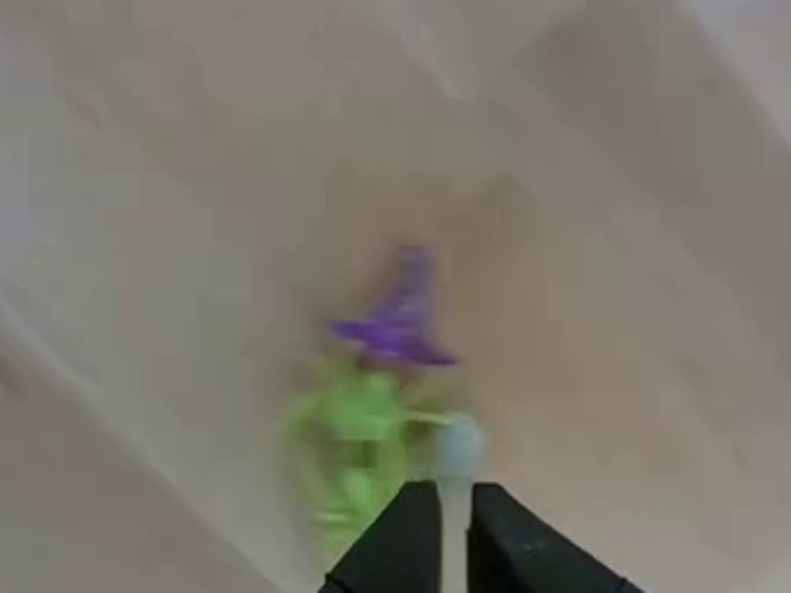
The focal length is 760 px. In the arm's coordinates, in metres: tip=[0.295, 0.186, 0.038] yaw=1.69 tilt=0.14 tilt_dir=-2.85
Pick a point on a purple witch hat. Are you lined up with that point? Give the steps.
Purple witch hat: at (390, 332)
Where the gripper would land: (455, 446)
Offset right in the picture ~ -0.013 m
Offset up in the picture ~ 0.024 m
Picture right, in the arm's axes = (cos(yaw), sin(yaw)) = (cos(1.69), sin(1.69)) = (-0.119, 0.993)
Picture up, in the arm's axes = (-sin(yaw), cos(yaw)) = (-0.993, -0.119)
Move = offset right * picture right + offset up * picture up = -0.013 * (-0.119, 0.993) + 0.024 * (-0.993, -0.119) = (-0.022, -0.016) m
New position = tip + move = (0.295, 0.186) + (-0.022, -0.016) = (0.273, 0.170) m
Distance to move = sqrt((-0.022)**2 + (-0.016)**2) = 0.027 m
Lined up (within 0.02 m)? 0.027 >= 0.02, so no
